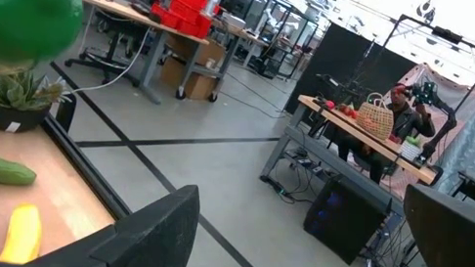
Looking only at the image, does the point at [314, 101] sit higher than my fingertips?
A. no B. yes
B
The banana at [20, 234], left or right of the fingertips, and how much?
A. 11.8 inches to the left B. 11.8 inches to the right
A
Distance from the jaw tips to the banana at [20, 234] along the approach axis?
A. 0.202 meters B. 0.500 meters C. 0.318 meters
A
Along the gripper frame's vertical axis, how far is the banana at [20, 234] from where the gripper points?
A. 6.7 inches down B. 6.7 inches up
A
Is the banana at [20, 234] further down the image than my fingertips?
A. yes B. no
A
